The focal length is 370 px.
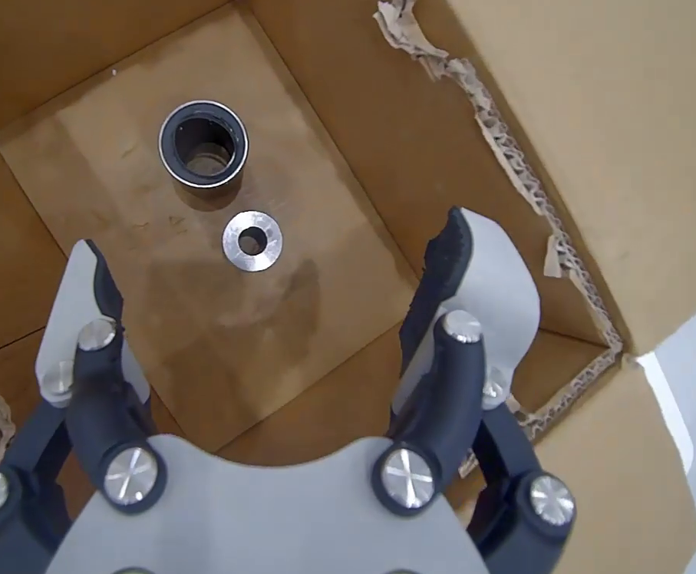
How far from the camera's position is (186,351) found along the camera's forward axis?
10.34 inches

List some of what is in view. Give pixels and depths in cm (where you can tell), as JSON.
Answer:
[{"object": "small silver ring", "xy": [252, 239]}, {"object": "black cylindrical sleeve", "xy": [202, 143], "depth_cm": 21.5}]

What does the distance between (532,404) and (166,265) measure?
23.3 cm

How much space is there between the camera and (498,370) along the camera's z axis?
0.289 ft

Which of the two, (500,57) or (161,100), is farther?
(161,100)

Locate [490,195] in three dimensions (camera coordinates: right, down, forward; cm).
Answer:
(6.6, -4.3, 17.8)

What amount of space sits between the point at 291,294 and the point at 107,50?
8.46 inches

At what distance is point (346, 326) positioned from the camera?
29.7 cm

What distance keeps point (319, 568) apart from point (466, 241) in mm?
74

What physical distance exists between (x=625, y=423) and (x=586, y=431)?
0.02 m

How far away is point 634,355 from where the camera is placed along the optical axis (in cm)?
17.8

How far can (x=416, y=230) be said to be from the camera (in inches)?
10.37

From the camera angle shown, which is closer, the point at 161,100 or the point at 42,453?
the point at 42,453

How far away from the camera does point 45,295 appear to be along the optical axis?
0.603 feet

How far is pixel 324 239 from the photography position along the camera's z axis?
0.28 metres

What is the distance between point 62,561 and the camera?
49 millimetres

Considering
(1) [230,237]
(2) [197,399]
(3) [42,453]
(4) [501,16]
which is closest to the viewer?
(3) [42,453]

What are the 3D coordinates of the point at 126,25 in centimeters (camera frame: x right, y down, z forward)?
(-13.9, -16.4, 18.6)
